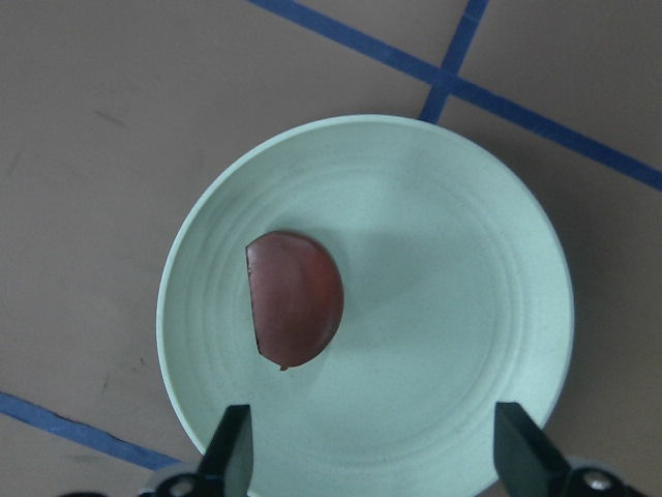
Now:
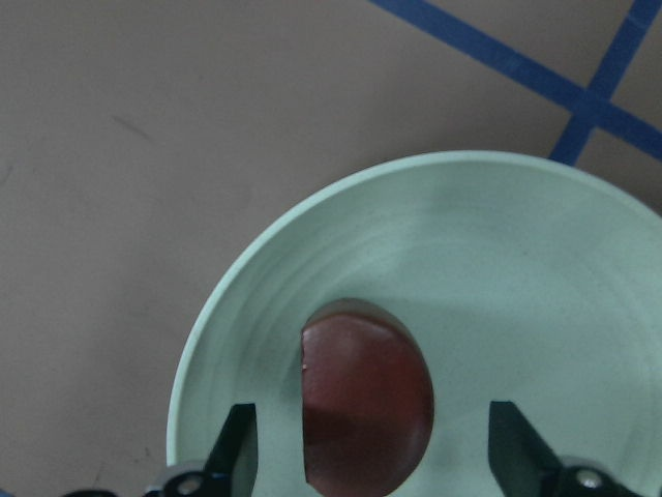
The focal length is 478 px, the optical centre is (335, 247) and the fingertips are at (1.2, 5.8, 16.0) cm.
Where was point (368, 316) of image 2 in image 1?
[293, 234]
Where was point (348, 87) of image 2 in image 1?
[268, 78]
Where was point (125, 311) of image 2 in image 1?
[116, 255]
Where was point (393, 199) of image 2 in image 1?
[306, 155]
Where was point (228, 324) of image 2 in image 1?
[194, 253]
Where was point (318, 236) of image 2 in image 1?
[255, 185]
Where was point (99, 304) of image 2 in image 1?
[96, 252]
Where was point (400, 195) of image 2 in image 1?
[311, 151]
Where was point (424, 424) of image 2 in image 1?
[338, 305]
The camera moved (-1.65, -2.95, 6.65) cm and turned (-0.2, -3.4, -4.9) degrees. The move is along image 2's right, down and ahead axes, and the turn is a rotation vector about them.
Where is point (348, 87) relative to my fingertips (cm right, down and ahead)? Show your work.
Match in image 1: (268, 78)
Lens distortion: small
Without the rotation = (268, 78) rotated by (0.2, 3.4, 4.9) degrees = (311, 73)
Disparity in x = 311 - 348 = -37 px
Pixels from centre = 311 - 335 = -24 px
Depth = (focal length * move right - pixels from centre * move ahead) / disparity = (478 * (-1.65) - (-24) * 6.65) / (-37) = (-788.7 - (-159.6)) / (-37) = -629.1 / (-37) = 17.0 cm
Right of the camera = (x - centre x) * depth / focal length = (348 - 335) * 17.0 / 478 = 0.5 cm
Down from the camera = (y - centre y) * depth / focal length = (87 - 247) * 17.0 / 478 = -5.7 cm
From the fingertips = (right, down, depth) - fingertips = (0.5, -5.7, 17.0) - (1.2, 5.8, 16.0) = (-0.7, -11.5, 1.0) cm
Would the fingertips close on that exact spot? no
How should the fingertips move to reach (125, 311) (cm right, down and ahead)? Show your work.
Match in image 1: (116, 255)
Lens distortion: small
Without the rotation = (116, 255) rotated by (0.2, 3.4, 4.9) degrees = (150, 236)
Disparity in y = 236 - 311 = -75 px
Pixels from centre = 236 - 247 = -11 px
Depth = (focal length * move down - pixels from centre * move ahead) / disparity = (478 * (-2.95) - (-11) * 6.65) / (-75) = (-1410.1 - (-73.15)) / (-75) = -1336.95 / (-75) = 17.8 cm
Right of the camera = (x - centre x) * depth / focal length = (125 - 335) * 17.8 / 478 = -7.8 cm
Down from the camera = (y - centre y) * depth / focal length = (311 - 247) * 17.8 / 478 = 2.4 cm
From the fingertips = (right, down, depth) - fingertips = (-7.8, 2.4, 17.8) - (1.2, 5.8, 16.0) = (-9.0, -3.4, 1.8) cm
Would the fingertips close on that exact spot? no
